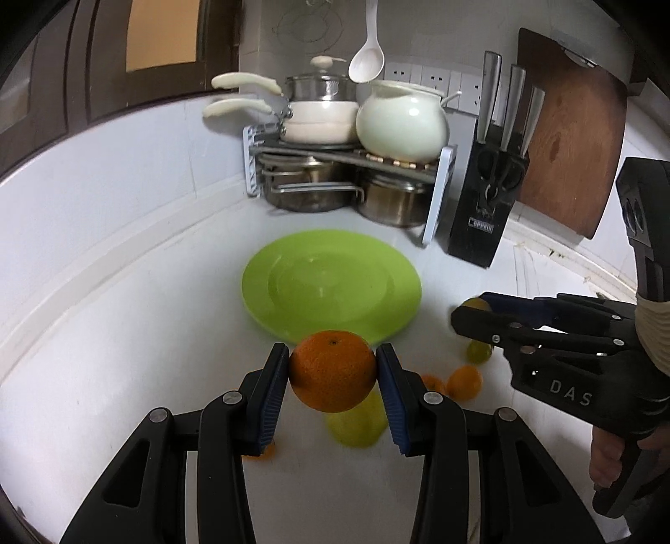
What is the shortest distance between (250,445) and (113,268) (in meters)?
0.440

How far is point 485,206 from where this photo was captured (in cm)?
33.1

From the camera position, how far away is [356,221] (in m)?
0.473

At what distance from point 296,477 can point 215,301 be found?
0.734 ft

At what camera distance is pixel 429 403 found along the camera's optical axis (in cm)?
7.3

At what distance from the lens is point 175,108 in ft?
1.013

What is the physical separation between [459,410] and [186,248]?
442 mm

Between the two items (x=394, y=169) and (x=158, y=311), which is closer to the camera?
(x=158, y=311)

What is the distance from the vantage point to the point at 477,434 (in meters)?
0.061

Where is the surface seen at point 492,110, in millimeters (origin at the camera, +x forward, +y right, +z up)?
(223, 203, 221)

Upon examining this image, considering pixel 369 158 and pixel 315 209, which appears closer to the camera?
pixel 369 158

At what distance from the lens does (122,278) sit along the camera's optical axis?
317 mm

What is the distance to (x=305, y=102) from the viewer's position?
0.378 meters

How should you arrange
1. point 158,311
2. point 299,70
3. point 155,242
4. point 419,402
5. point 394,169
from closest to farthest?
1. point 419,402
2. point 158,311
3. point 394,169
4. point 155,242
5. point 299,70

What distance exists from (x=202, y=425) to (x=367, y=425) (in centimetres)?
12.6

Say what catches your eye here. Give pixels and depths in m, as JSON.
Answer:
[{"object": "orange", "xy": [332, 370], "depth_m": 0.103}]

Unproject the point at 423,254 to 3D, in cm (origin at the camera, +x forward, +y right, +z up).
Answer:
(39.8, 14.8, 4.7)

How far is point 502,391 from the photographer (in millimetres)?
210
